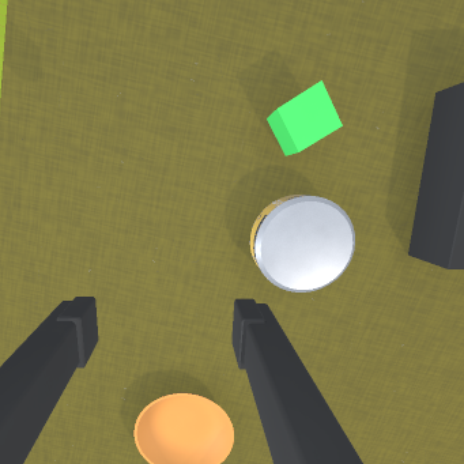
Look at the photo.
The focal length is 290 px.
point (129, 25) horizontal side vs hand: left
the block at (304, 120) horizontal side vs hand: right
the can horizontal side vs hand: right
point (323, 22) horizontal side vs hand: right
